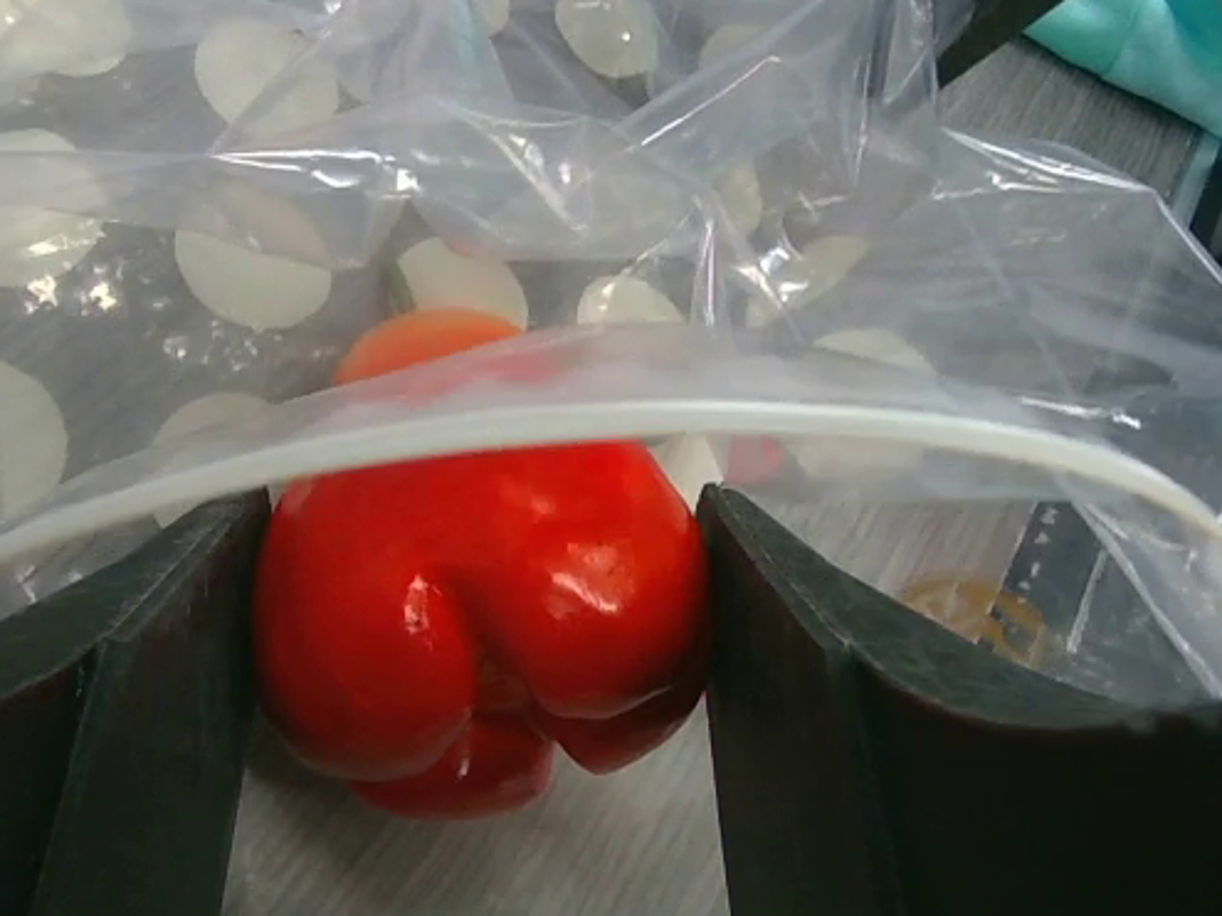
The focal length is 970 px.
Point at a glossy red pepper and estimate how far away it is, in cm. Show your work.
Pixel: (465, 616)
Edge pixels: (257, 660), (705, 608)
Span in the image = √((705 - 257)² + (660 - 608)²) = 451 px
Physical span ≈ 5.5 cm
Distance from the camera = focal length × physical span / span in the image = 970 × 5.5 / 451 = 11.8 cm
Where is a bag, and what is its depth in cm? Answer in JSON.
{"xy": [58, 228], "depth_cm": 16.4}
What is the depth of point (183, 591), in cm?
10.3
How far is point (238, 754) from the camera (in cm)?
12.6
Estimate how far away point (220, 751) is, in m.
0.12
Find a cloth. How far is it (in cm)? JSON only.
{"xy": [1176, 25], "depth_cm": 33.1}
